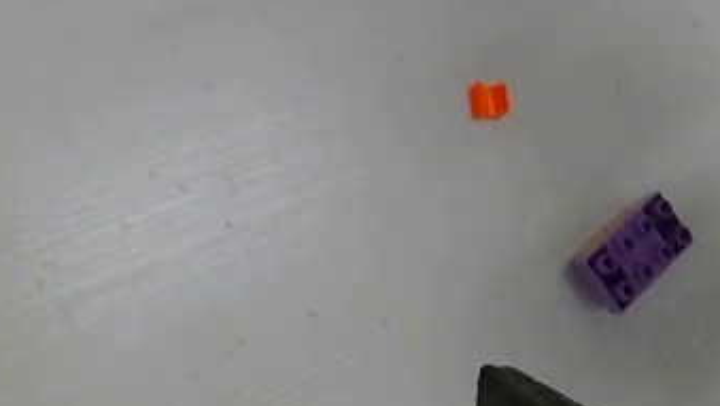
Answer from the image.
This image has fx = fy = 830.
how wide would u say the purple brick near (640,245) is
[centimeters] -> 3.4 centimeters or so.
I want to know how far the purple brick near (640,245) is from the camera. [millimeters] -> It's roughly 401 millimeters from the lens.
